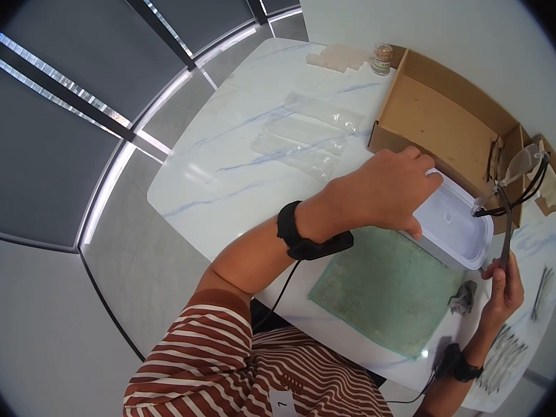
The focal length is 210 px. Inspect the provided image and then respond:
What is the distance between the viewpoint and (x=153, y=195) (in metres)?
0.467

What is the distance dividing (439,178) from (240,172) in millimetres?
346

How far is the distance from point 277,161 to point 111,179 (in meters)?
2.260

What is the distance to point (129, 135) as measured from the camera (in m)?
1.666

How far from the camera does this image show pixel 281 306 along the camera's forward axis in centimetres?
33.6

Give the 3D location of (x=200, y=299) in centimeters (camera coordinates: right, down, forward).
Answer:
(-9.4, 11.1, 23.1)

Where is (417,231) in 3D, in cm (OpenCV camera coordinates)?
(18.2, 2.9, 23.3)

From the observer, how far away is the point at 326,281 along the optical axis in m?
0.326

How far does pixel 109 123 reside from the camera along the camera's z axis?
139.1cm

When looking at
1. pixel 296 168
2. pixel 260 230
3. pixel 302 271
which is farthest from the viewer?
pixel 296 168

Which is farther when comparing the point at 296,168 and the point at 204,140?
the point at 204,140

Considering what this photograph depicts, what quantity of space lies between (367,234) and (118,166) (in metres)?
2.392

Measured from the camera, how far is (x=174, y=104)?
161.6 cm

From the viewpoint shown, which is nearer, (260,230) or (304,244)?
(304,244)

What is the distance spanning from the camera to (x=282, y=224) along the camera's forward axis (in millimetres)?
234

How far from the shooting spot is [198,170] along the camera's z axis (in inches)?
17.31

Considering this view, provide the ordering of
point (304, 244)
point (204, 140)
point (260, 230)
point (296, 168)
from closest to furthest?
point (304, 244) → point (260, 230) → point (296, 168) → point (204, 140)

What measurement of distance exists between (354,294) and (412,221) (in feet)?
0.511

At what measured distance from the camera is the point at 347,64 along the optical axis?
0.400 metres

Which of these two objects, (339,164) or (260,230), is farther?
(339,164)

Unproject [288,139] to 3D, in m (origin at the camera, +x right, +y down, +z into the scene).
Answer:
(0.022, -0.135, 0.401)

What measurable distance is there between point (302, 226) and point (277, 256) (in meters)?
0.078

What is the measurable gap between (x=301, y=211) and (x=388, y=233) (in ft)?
0.610
